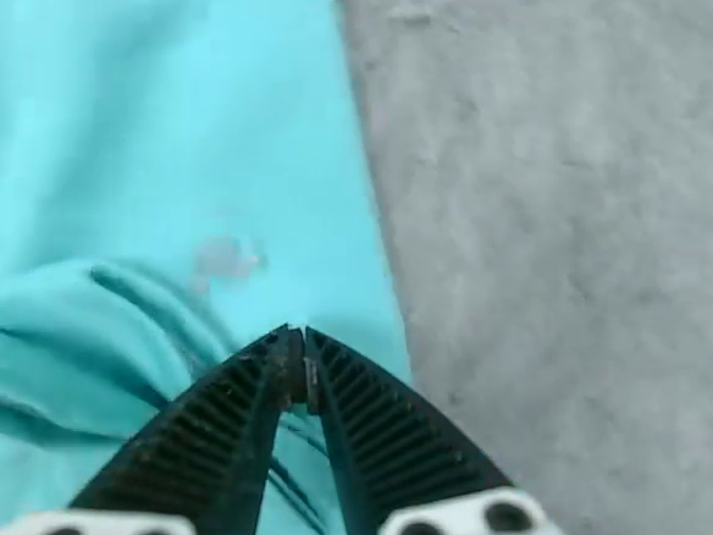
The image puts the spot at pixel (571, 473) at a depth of 19.3 cm.
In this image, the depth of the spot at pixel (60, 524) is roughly 7.3 cm.
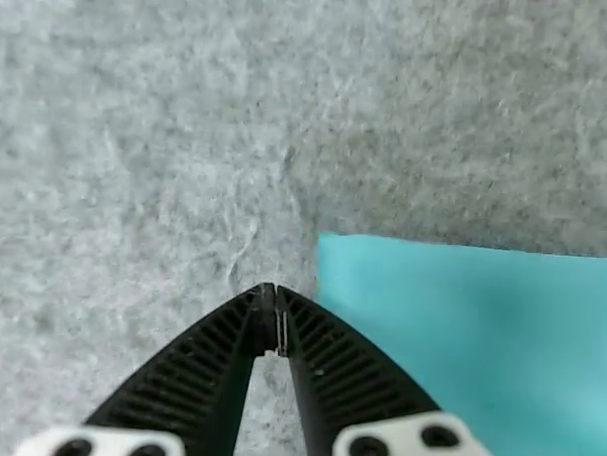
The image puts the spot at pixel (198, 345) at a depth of 10.2 cm.
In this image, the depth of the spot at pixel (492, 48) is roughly 12.7 cm.
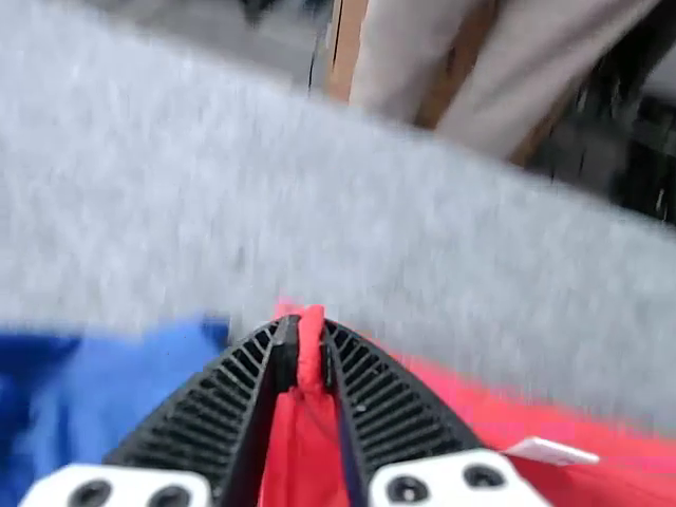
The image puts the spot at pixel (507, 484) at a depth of 7.3 cm.
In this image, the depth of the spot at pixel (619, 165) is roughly 113.9 cm.
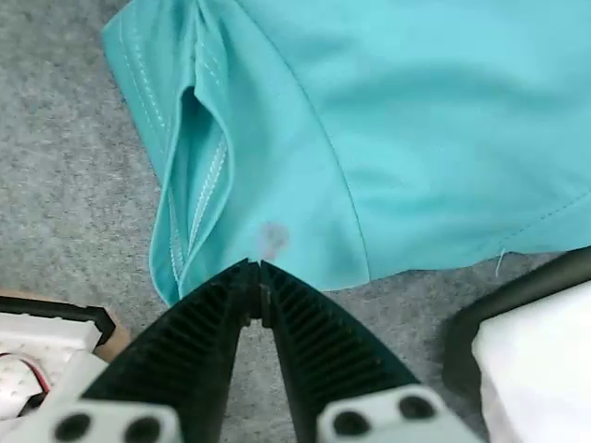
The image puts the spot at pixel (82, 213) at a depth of 19.1 cm.
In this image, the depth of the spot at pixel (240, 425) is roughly 25.0 cm.
